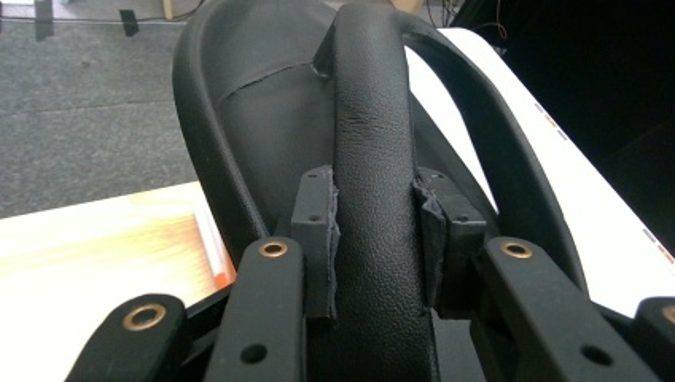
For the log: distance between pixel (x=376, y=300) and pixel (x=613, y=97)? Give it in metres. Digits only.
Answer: 1.099
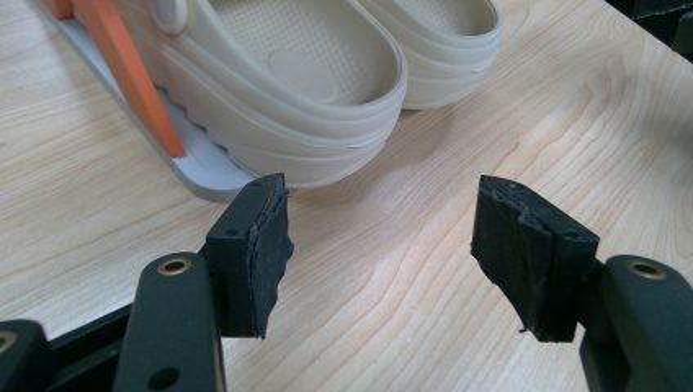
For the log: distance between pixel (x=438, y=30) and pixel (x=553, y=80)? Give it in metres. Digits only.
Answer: 0.189
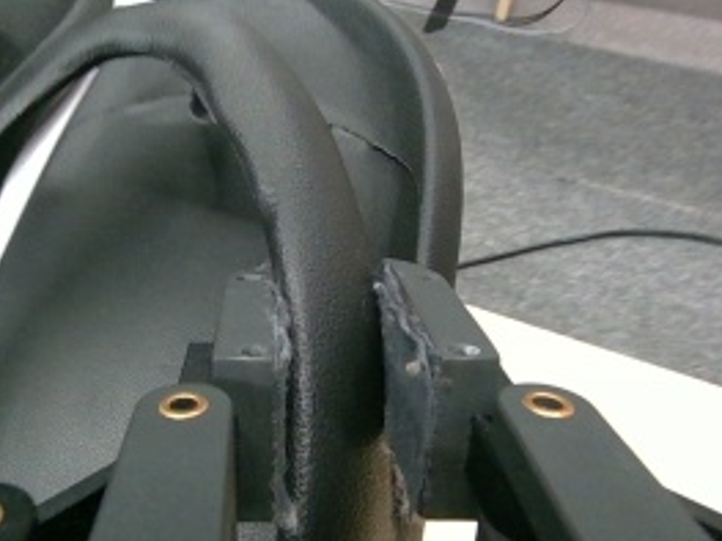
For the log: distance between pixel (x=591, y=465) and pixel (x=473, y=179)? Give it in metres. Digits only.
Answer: 1.189
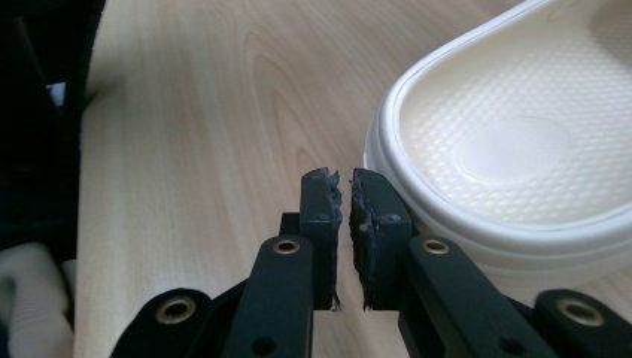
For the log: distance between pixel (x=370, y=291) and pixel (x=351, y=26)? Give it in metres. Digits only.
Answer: 0.197
